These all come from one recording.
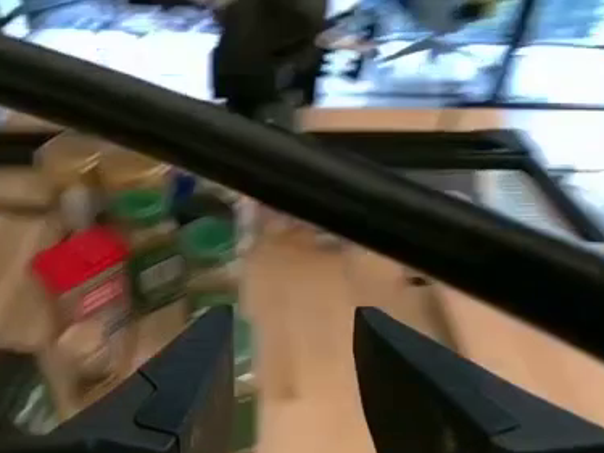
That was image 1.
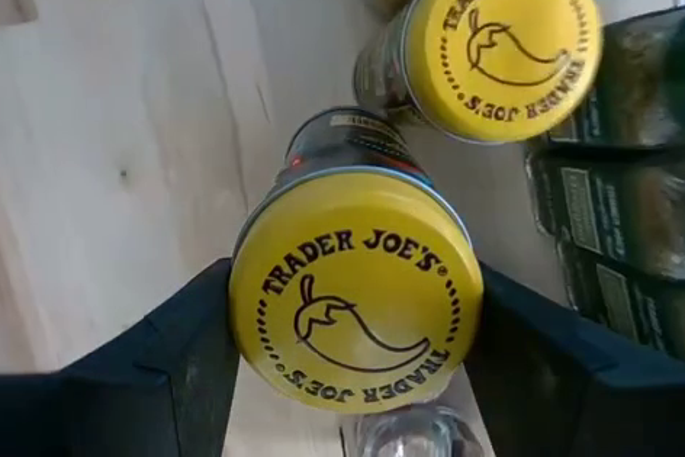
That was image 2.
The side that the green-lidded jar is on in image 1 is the left.
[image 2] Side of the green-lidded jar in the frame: right.
